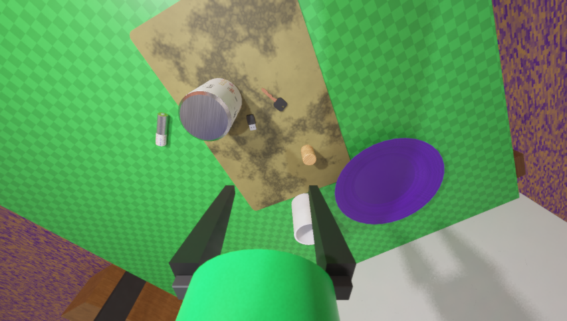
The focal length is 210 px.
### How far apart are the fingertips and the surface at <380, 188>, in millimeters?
411 mm

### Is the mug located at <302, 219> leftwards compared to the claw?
no

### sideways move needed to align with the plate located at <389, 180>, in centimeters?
right 25.8 cm

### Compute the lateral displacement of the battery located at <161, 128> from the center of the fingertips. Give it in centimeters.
left 22.5 cm

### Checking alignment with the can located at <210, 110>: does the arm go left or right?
left

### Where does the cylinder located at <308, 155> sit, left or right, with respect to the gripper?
right

